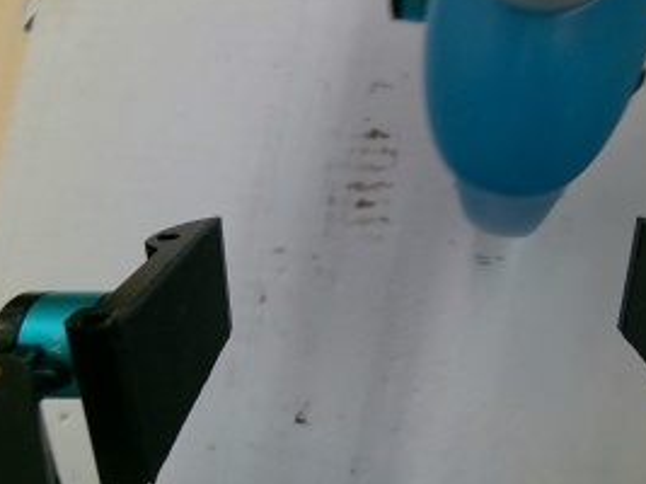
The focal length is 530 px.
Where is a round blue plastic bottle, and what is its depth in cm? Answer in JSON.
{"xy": [531, 71], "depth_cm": 11.4}
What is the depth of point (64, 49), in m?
0.38
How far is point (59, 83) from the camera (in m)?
0.37
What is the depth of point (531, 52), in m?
0.11
